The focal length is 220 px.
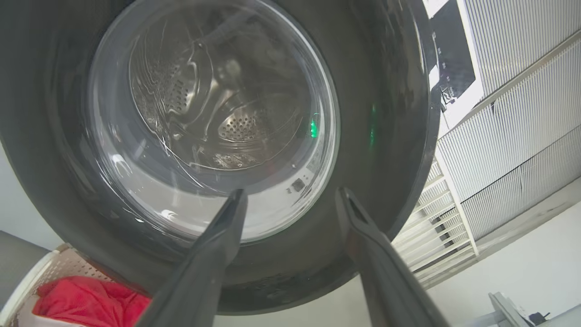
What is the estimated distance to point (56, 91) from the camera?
0.224 metres

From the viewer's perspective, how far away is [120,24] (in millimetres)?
239

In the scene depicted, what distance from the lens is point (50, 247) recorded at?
356 mm

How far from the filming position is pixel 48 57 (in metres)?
0.209

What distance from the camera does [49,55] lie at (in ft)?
0.685

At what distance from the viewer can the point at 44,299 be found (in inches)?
11.76

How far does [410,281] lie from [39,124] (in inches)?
13.01

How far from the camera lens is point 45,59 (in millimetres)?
208

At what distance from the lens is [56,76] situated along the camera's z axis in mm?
221

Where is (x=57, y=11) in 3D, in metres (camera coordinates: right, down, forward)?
(-0.220, -0.141, 0.196)

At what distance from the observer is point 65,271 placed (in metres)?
0.349

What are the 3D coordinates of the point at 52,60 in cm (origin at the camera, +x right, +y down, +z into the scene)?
(-24.0, -10.0, 21.3)

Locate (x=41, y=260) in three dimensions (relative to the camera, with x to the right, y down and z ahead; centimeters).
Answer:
(-36.8, 15.2, 31.0)
